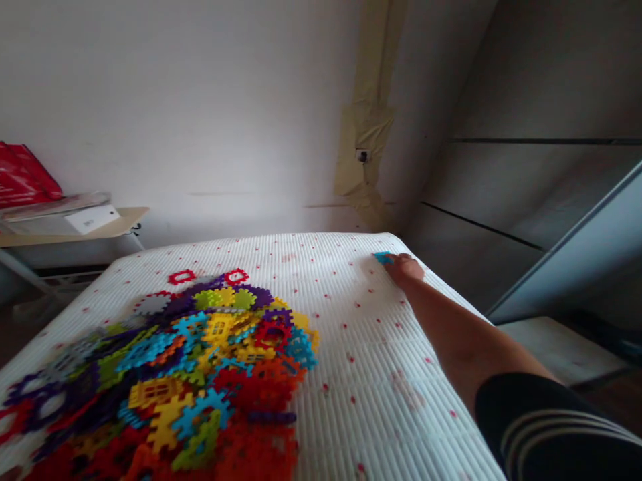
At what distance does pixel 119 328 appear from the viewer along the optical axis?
1.157ft

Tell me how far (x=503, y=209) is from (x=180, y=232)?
1.655 meters

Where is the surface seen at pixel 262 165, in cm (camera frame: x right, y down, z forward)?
(-33.7, -57.5, 117.5)

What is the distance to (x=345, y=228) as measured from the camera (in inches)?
60.44

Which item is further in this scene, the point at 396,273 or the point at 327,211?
the point at 327,211

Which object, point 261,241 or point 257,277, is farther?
point 261,241

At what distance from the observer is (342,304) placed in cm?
44.6

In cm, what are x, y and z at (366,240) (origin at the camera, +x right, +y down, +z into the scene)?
(14.3, -0.1, 68.1)

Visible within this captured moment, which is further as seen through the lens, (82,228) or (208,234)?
(208,234)

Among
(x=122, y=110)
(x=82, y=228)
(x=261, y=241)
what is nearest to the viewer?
(x=261, y=241)

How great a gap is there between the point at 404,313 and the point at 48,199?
1.597 metres

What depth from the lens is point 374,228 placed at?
1.595 m

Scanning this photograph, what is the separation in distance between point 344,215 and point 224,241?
1.002m

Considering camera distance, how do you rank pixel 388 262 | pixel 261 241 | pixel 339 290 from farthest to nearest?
pixel 261 241
pixel 388 262
pixel 339 290

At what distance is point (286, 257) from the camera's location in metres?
0.582

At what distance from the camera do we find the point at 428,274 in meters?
0.542

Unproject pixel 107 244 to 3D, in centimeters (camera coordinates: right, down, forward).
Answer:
(-131.1, 3.4, 118.5)

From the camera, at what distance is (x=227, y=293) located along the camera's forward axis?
1.365 feet

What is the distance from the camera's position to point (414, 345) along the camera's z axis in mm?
371

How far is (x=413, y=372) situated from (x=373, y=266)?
298 millimetres

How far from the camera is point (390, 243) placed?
666 millimetres

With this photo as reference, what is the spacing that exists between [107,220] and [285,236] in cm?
96.6

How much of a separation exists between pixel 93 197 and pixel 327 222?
129.3cm
